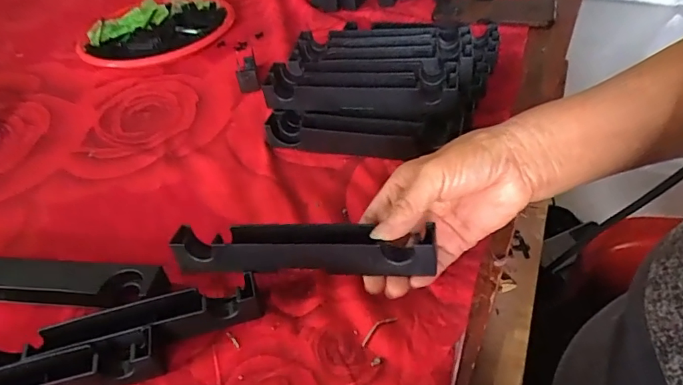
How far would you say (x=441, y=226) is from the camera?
1.187 feet

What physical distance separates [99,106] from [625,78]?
569mm

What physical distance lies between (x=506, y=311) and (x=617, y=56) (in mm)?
1789

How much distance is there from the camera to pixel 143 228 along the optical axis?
1.475ft

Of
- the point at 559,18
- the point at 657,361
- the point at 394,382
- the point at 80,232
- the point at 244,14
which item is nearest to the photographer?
the point at 657,361

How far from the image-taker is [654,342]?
223 mm

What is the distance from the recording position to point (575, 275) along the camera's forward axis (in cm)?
44.8

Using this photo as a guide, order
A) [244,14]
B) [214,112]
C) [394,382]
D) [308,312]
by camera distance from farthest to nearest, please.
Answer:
[244,14], [214,112], [308,312], [394,382]

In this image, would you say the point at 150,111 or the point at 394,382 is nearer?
the point at 394,382

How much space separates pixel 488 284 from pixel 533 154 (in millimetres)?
102

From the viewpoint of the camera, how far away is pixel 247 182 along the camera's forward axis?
47.0 centimetres

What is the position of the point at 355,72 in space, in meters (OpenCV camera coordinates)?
(0.014, -0.122, 0.491)

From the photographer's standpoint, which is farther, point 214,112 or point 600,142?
point 214,112

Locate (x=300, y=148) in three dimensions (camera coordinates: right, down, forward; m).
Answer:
(-0.042, -0.045, 0.499)

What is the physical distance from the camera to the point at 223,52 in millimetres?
678

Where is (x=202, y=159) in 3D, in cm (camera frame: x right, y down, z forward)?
(-14.7, -3.5, 51.2)

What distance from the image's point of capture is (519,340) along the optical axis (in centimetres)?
34.8

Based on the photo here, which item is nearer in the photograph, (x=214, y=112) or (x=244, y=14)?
(x=214, y=112)

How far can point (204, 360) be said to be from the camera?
34.3 cm

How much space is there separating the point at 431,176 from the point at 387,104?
6.83 inches

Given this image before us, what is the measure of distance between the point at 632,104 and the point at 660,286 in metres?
0.15

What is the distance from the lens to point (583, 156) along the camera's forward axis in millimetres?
332

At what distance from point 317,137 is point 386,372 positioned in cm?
24.4
